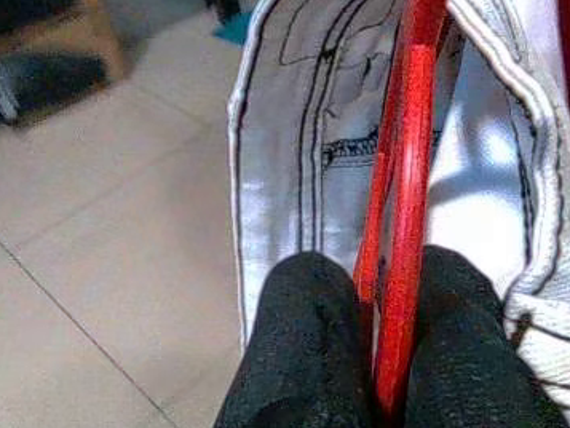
<question>Tell me the distance from the camera to the spot at pixel <340, 411>. (in cm) Tell me briefly.</question>
<answer>Looks like 6.2 cm.</answer>
<question>Tell me the distance from the camera to the spot at pixel <538, 259>. (in cm) Tell me briefly.</question>
<answer>Looks like 8.9 cm.</answer>
<question>Tell me the distance from the camera to the spot at pixel <460, 281>. (in cm) Tell me briefly.</question>
<answer>Looks like 7.8 cm.</answer>
<question>Tell me the distance from the camera to the spot at pixel <564, 302>. (in cm) Tell me briefly.</question>
<answer>Looks like 8.7 cm.</answer>
<question>Tell me the distance from the camera to the spot at pixel <264, 380>. (in cm) Tell me briefly.</question>
<answer>Looks like 6.6 cm.</answer>
